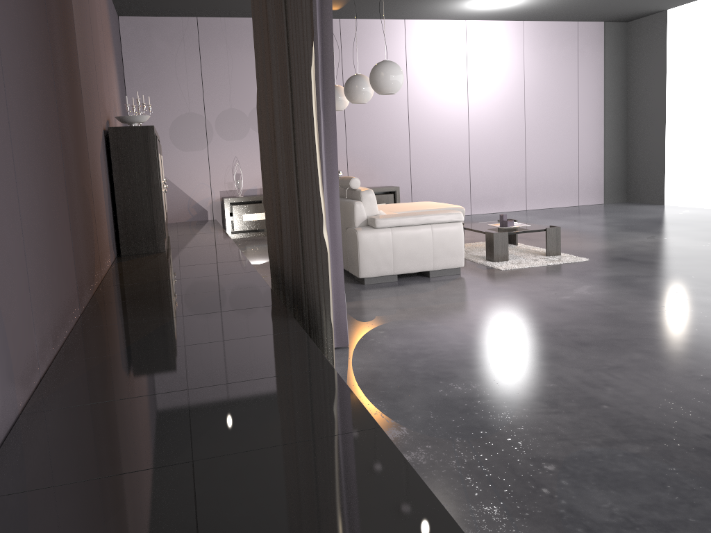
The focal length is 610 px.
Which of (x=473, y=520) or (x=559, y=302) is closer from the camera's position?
(x=473, y=520)

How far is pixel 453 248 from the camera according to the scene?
5098mm

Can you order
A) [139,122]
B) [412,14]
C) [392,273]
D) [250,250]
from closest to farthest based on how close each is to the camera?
[392,273]
[139,122]
[250,250]
[412,14]

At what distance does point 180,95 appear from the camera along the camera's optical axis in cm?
836

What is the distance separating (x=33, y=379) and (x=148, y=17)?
710cm

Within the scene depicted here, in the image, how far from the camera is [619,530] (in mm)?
1657

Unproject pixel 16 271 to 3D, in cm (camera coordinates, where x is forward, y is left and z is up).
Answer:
(202, 111, -12)

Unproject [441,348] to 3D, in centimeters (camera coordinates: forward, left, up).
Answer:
(327, -46, -60)

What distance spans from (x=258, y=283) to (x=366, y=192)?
1.68 metres

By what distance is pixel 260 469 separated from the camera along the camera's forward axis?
148 centimetres

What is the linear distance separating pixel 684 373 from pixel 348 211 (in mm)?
2915

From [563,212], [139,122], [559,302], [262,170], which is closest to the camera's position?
[559,302]

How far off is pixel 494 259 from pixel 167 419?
4.18 m

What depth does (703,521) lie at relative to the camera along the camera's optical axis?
66.0 inches

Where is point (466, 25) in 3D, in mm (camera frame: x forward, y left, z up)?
(9418, -1707, 3230)

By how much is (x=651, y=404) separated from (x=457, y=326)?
1.35m

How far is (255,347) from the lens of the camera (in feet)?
8.04

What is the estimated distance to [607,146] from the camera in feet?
34.1

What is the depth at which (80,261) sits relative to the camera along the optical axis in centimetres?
331

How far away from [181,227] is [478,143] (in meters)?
4.89

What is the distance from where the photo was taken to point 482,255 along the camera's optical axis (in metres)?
6.01

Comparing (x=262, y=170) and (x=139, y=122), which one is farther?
(x=139, y=122)
